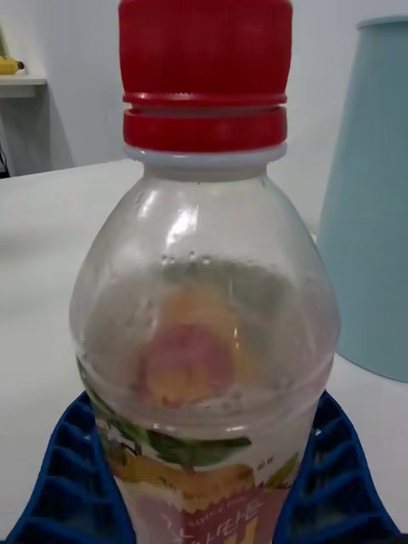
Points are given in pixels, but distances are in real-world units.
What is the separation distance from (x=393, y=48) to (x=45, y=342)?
30.7 cm

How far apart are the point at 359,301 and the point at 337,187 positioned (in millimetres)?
84

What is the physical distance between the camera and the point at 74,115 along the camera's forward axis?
109.4 centimetres

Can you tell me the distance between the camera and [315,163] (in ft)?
1.423

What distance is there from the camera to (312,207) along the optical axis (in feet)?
1.513

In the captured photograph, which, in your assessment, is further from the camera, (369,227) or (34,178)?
(34,178)

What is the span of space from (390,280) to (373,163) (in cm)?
7.6

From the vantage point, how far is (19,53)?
1.371 meters

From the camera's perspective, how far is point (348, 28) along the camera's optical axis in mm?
346

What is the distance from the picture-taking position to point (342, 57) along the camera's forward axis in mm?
360

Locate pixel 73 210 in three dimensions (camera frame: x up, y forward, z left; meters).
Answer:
(0.097, 0.504, 0.192)

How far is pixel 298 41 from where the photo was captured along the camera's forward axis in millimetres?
394

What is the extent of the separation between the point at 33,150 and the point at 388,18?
192.7cm

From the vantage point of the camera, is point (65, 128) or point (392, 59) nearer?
point (392, 59)

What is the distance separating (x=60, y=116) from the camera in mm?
1212

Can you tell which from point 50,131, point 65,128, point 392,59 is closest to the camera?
point 392,59

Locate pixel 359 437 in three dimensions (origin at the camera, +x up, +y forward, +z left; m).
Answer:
(-0.105, 0.213, -0.103)
